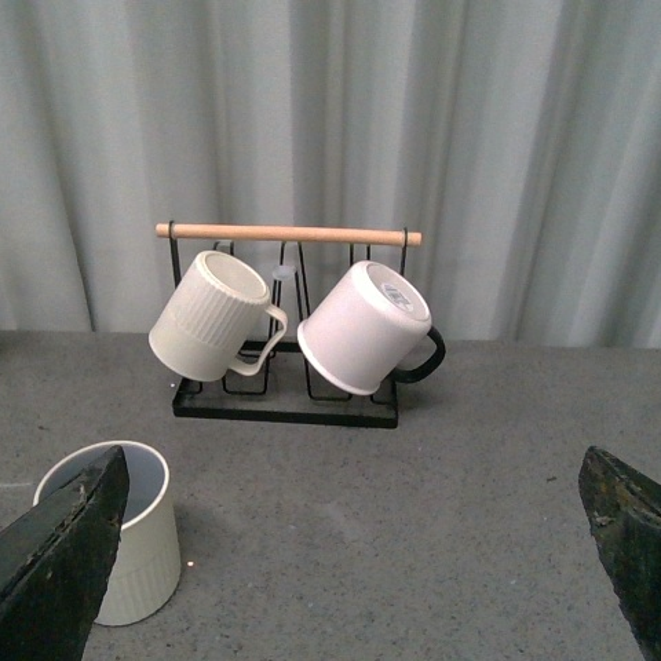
(1) Side of the cup at (x=369, y=322) with respect to the end effector: left or right?
Solution: Right.
(2) What's the camera's distance to the cup at (x=369, y=322)?
Solution: ~44.9 cm.
